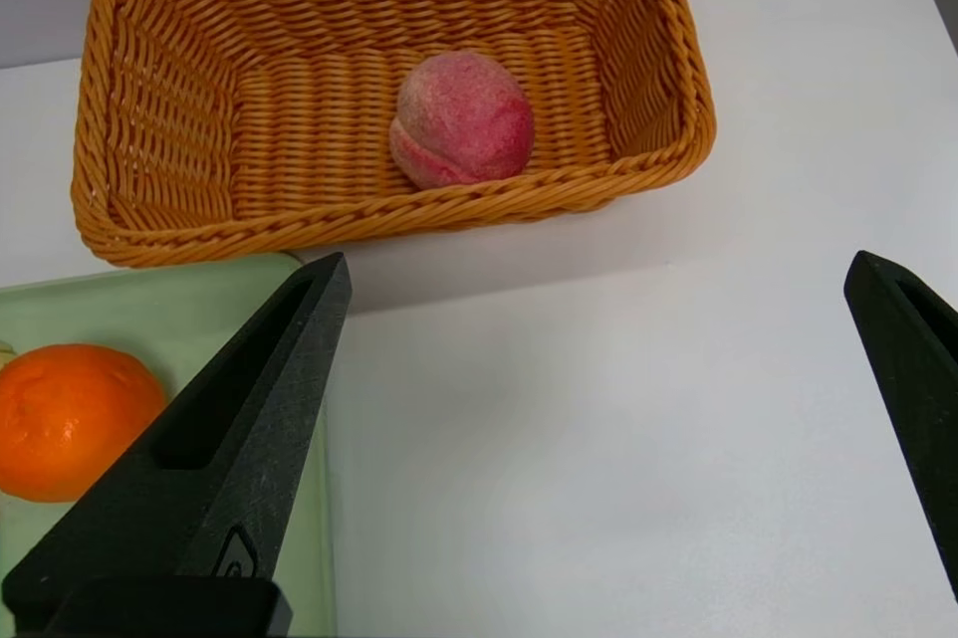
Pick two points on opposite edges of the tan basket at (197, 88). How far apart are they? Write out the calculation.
True size ~ 30.0 cm
Edge pixels: (79, 103), (714, 103)
Apparent size = 714 - 79 = 635 px
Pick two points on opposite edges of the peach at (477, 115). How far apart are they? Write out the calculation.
True size ~ 7.2 cm
Edge pixels: (390, 126), (530, 109)
Apparent size = sqrt((530 - 390)**2 + (126 - 109)**2) = 141 px
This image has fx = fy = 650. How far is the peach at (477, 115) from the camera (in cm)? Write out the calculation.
Depth = focal length * true size / apparent size = 650 * 7.2 / 141 = 33.2 cm
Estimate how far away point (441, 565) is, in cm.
31.8
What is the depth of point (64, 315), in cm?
36.5
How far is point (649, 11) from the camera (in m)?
0.329
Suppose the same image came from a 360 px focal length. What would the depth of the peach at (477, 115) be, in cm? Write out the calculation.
Depth = focal length * true size / apparent size = 360 * 7.2 / 141 = 18.4 cm
